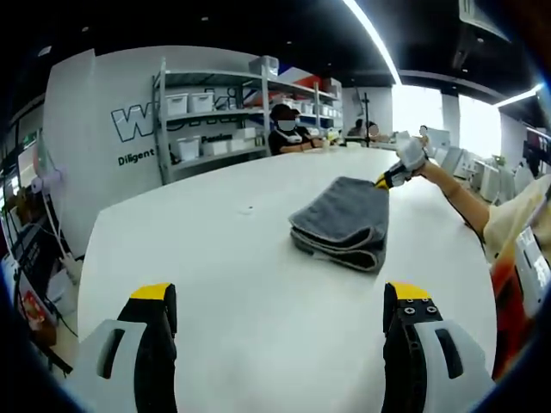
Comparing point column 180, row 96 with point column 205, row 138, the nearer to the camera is point column 180, row 96.
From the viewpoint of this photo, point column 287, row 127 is 1.70 metres away.
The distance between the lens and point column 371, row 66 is 3.49 metres.
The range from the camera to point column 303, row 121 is 3.80 metres.
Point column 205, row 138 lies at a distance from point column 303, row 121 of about 2.30 metres.
